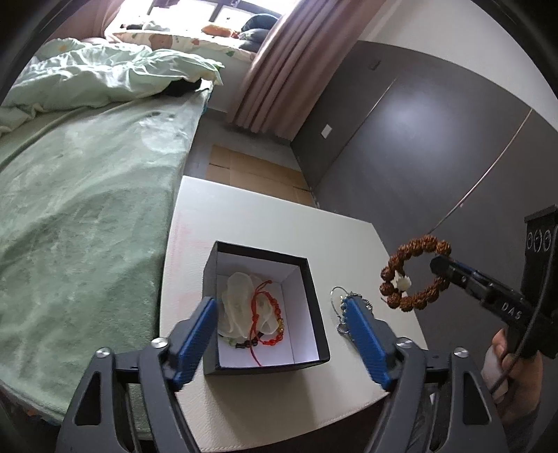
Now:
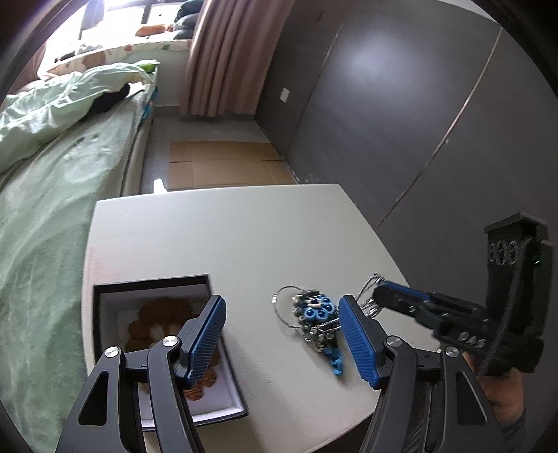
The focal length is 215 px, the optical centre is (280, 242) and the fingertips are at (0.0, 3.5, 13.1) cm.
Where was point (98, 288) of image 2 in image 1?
[220, 245]
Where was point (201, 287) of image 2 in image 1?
[292, 269]
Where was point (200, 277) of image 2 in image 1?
[301, 258]
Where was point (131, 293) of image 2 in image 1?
[238, 259]
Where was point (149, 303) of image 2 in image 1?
[240, 273]
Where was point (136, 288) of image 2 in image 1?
[246, 254]
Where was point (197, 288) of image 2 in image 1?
[289, 268]
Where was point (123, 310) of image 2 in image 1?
[219, 273]
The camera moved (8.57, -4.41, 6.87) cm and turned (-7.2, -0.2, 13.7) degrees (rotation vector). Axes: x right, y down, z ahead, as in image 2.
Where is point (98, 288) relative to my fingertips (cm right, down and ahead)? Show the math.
Match in image 1: (220, 245)
Lens distortion: too large to triangulate
Depth ≈ 12.3 cm
Right of the camera ≈ -14.5 cm
Down from the camera ≈ 3.7 cm
From the fingertips = (right, down, depth) − fingertips = (-14.5, 3.7, 12.3) − (0.0, 3.5, 13.1) = (-14.5, 0.2, -0.8) cm
Would closing now pinch that exact spot? no
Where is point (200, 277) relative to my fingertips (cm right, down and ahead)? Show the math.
Match in image 1: (301, 258)
Lens distortion: small
With the camera's turn undone = (301, 258) rotated by (7.2, 0.2, -13.7) degrees = (302, 226)
Disparity in x = 302 − 200 = 102 px
Pixels from centre = 302 − 280 = 22 px
Depth = (focal length × move right − pixels from centre × move ahead) / disparity = (215 × 8.57 − 22 × 6.87) / 102 = (1842.55 − 151.14) / 102 = 1691.41 / 102 = 16.6 cm
Right of the camera ≈ -6.5 cm
Down from the camera ≈ 2.9 cm
From the fingertips = (right, down, depth) − fingertips = (-6.5, 2.9, 16.6) − (0.0, 3.5, 13.1) = (-6.5, -0.6, 3.5) cm
Would closing now pinch that exact spot? no
